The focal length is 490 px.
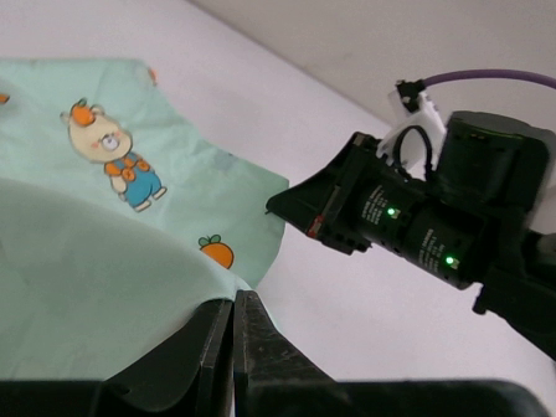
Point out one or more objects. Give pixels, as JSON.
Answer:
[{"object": "cloth", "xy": [75, 263]}]

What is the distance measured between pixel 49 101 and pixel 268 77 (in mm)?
317

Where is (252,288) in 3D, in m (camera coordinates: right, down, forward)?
(-0.026, 0.081, 0.484)

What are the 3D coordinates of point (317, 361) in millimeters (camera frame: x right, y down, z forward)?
(41, 162, 505)

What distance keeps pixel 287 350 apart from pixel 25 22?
1.627ft

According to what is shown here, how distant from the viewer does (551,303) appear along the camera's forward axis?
299mm

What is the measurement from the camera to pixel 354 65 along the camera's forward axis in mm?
734

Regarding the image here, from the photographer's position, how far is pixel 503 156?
0.309 meters

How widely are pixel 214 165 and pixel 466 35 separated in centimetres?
41.3

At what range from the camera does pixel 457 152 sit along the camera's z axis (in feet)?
1.063

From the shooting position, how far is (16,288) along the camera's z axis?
0.331 m

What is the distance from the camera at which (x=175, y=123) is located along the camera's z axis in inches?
20.67

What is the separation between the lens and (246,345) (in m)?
0.095

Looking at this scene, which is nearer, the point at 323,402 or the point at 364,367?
the point at 323,402

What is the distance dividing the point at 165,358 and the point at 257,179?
0.441m

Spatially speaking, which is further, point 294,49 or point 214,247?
point 294,49

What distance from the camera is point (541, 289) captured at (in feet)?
0.988

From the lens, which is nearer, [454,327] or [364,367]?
[364,367]
